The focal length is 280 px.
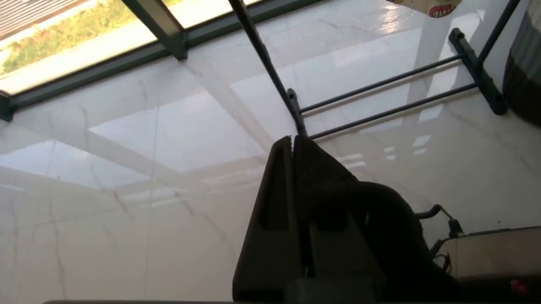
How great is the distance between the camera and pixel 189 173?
46.04 inches

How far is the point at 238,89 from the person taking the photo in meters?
1.253

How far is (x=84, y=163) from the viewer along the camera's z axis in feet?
4.344

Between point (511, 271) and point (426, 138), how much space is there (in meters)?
0.481

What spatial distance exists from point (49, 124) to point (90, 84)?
302 mm

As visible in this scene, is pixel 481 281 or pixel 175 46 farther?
pixel 175 46

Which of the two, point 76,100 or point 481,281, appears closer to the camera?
point 481,281

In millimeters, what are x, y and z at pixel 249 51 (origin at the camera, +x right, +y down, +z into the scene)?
(-94, -477, 1299)

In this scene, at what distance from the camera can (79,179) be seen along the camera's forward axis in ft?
4.258

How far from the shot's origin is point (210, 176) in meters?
1.145

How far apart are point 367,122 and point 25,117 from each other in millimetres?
1822

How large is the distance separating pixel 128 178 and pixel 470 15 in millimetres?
1582

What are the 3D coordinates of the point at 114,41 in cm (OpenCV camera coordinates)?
(-78.4, -56.3, 138.1)

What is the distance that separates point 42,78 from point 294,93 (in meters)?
1.402

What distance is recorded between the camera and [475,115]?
0.983m

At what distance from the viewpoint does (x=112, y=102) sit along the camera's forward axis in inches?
55.54

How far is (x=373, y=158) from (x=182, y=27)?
42.96 inches

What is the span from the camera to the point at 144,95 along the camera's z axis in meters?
1.373

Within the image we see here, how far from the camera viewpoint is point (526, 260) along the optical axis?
66.5 cm

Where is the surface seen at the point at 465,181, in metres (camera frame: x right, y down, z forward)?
(0.659, 0.098, 0.926)
